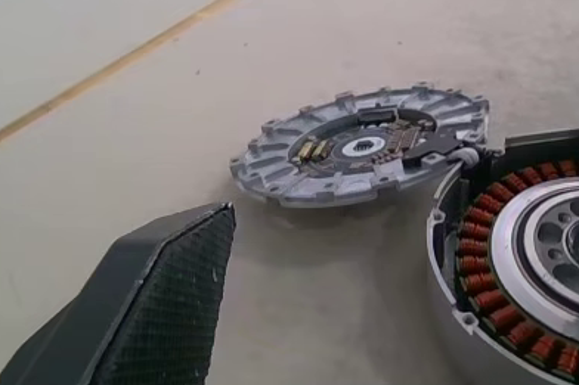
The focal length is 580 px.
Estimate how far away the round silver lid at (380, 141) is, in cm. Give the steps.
Real size ≈ 9.3 cm
Opposite edges: (233, 178), (490, 114)
Size in the image = √((490 − 233)² + (178 − 114)²) = 265 px
Distance = focal length × real size ÷ size in the image = 580 × 9.3 ÷ 265 = 20.4 cm
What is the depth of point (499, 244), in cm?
15.4
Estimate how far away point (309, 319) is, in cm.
16.7
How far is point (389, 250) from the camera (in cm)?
18.7
